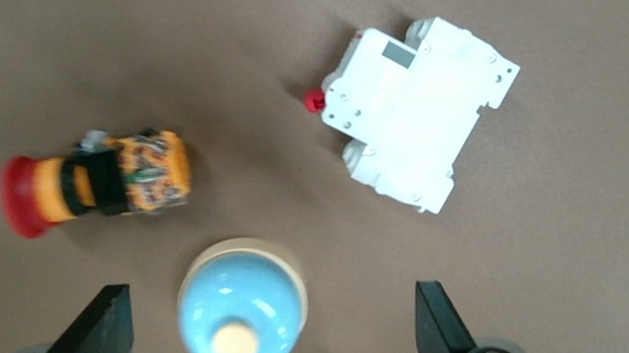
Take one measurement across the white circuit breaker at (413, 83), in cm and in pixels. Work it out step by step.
Physical size ≈ 7.6 cm
Edge pixels: (358, 180), (448, 22)
Size in the image = sqrt((448 - 358)^2 + (180 - 22)^2) = 182 px
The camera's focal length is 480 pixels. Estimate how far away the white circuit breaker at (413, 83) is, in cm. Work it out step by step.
Depth = focal length * physical size / size in the image = 480 * 7.6 / 182 = 20.0 cm
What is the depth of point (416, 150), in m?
0.206
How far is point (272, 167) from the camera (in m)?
0.242
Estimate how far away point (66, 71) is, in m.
0.232
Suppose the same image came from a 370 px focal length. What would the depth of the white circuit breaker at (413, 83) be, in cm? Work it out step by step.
Depth = focal length * physical size / size in the image = 370 * 7.6 / 182 = 15.5 cm
